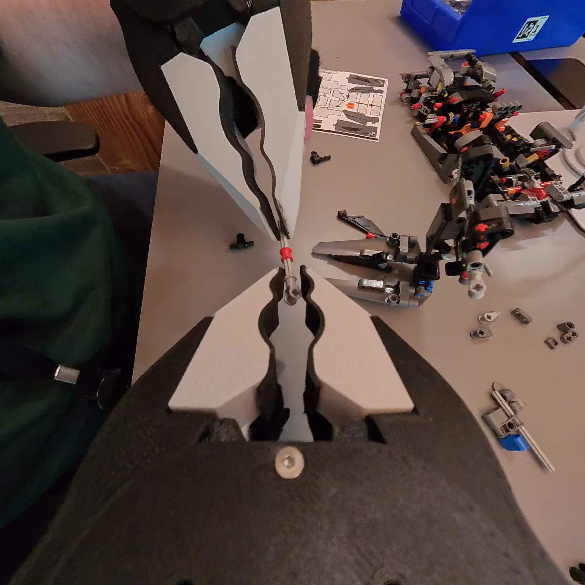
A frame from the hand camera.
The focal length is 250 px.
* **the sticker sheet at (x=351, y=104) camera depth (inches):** 14
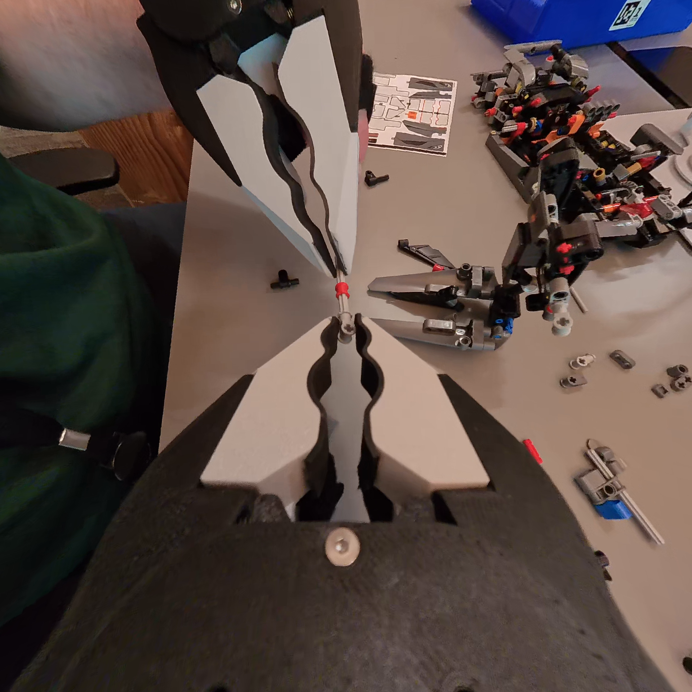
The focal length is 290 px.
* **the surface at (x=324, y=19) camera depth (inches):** 5
